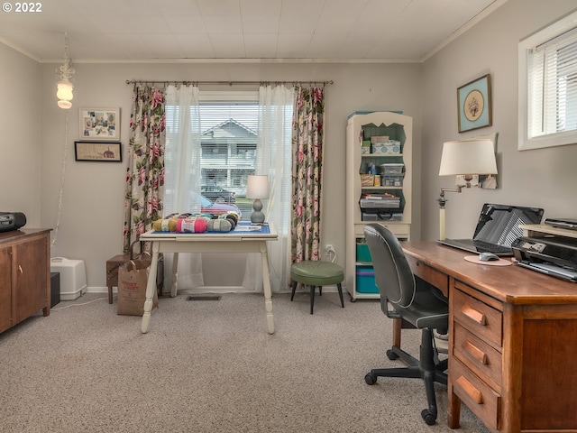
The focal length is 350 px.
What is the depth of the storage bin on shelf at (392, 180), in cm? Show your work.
Opposite edges: (381, 181), (402, 180)
True size ≈ 22.5 cm
Size in the image = √((402 − 381)² + (181 − 180)²) = 21 px
Depth = focal length × true size / size in the image = 350 × 22.5 / 21 = 375.0 cm
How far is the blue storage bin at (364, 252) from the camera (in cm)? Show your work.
Opposite edges: (364, 242), (364, 262)
True size ≈ 19.8 cm
Size in the image = 262 − 242 = 20 px
Depth = focal length × true size / size in the image = 350 × 19.8 / 20 = 346.5 cm
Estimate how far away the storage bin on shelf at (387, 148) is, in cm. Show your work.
Opposite edges: (371, 147), (400, 147)
True size ≈ 29.6 cm
Size in the image = 400 − 371 = 29 px
Depth = focal length × true size / size in the image = 350 × 29.6 / 29 = 357.2 cm
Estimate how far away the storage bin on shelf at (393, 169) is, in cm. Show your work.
Opposite edges: (379, 168), (404, 168)
True size ≈ 25.2 cm
Size in the image = 404 − 379 = 25 px
Depth = focal length × true size / size in the image = 350 × 25.2 / 25 = 352.8 cm
